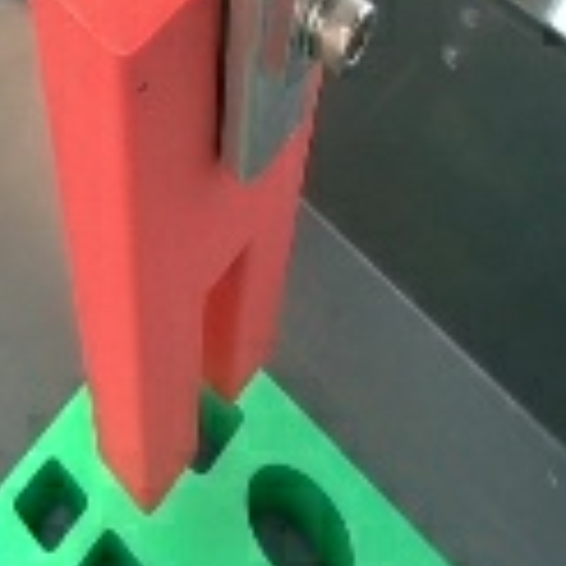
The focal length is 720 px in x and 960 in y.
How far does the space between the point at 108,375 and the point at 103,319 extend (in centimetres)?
2.2

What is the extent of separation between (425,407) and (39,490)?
0.226 meters

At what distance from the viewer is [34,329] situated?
0.419 m

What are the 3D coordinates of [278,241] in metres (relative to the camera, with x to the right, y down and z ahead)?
(-0.002, -0.009, 0.200)

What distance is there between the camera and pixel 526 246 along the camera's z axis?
41.5cm

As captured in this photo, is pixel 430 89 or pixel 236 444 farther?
pixel 430 89

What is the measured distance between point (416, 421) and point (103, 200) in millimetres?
338

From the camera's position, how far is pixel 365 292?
47.2 cm

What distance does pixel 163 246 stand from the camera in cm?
14.2

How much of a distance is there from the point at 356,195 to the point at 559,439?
0.516 ft

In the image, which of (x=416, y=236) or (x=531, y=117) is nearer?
(x=531, y=117)

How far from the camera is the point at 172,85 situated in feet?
0.376

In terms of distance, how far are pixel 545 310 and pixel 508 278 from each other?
0.023 meters

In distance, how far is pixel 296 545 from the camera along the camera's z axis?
0.394 metres

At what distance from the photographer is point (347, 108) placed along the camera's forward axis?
1.469 feet

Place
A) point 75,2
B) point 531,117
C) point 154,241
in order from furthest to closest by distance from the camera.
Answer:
point 531,117
point 154,241
point 75,2

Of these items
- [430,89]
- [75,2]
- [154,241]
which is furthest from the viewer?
[430,89]

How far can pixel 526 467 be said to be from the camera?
0.441 meters

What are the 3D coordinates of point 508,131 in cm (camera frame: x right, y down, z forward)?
(11.6, -6.0, 39.5)

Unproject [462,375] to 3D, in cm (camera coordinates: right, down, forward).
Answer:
(10.6, 4.1, 45.9)

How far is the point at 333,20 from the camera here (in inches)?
4.55

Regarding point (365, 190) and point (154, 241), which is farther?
point (365, 190)

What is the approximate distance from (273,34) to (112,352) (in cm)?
7.8
